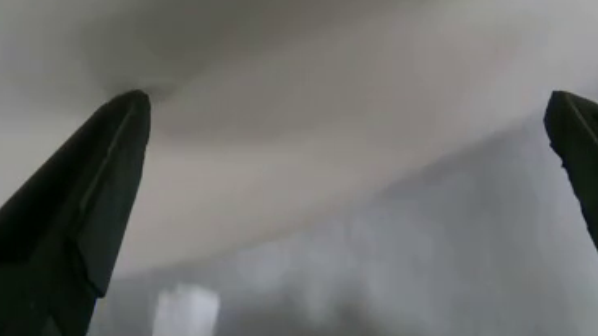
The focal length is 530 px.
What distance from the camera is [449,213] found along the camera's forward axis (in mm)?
633

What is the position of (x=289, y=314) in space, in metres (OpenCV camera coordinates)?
(-0.012, 0.189, 0.713)

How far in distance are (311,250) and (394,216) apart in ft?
0.396

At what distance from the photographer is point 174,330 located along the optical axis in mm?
785

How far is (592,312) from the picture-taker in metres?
0.567

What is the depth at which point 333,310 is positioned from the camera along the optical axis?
0.687 metres

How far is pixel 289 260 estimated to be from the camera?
0.720m

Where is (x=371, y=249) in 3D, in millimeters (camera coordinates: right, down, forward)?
(92, 100, 672)

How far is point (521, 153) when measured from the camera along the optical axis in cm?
60.0

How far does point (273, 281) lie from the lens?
72.7cm

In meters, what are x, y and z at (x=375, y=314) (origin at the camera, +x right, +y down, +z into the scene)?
(0.094, 0.177, 0.664)

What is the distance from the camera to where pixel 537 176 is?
0.593m

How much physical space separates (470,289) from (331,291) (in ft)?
0.567

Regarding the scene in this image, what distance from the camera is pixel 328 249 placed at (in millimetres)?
697

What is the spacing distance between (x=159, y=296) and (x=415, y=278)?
0.382 m
